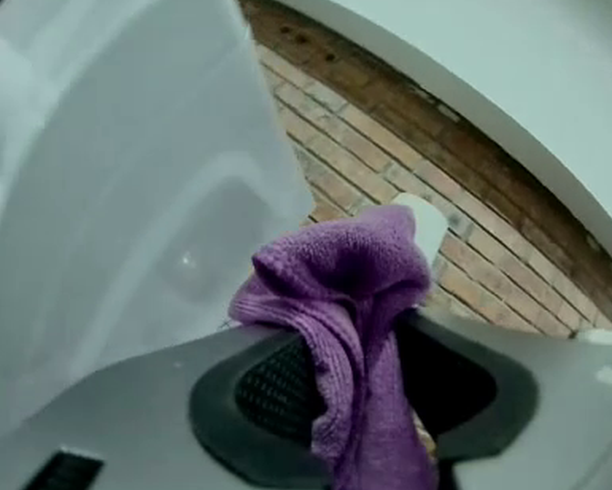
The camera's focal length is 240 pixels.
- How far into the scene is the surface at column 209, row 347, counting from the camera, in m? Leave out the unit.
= 0.080
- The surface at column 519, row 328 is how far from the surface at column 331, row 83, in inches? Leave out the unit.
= 31.5
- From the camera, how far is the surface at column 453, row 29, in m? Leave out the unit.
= 0.362
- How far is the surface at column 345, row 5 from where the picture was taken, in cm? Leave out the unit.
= 39.8
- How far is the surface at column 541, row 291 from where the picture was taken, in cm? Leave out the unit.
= 44.8
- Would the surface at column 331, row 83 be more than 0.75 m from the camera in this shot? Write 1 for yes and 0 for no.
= 0
